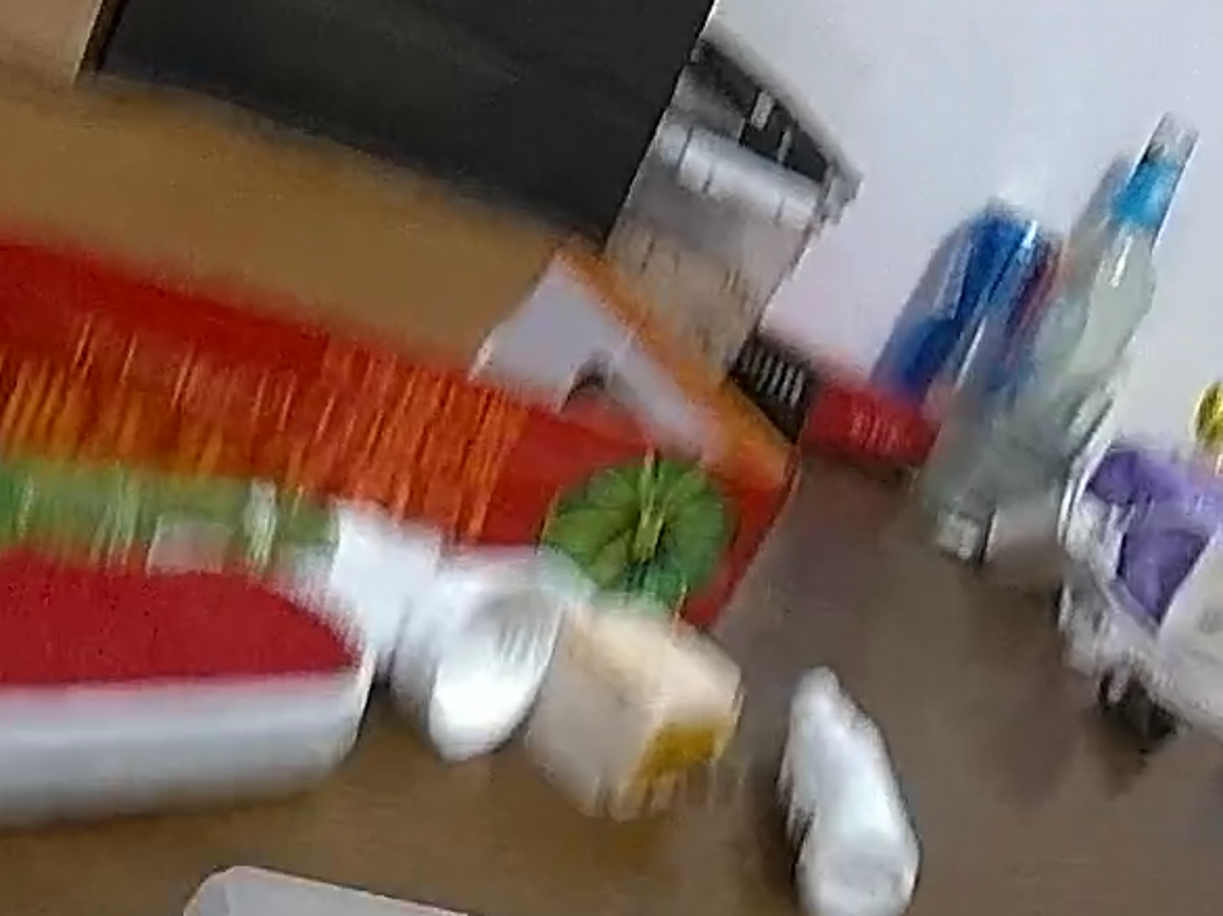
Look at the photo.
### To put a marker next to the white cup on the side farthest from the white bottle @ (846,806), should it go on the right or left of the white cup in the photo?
Left.

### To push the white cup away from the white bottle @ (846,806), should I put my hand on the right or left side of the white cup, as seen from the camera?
Right.

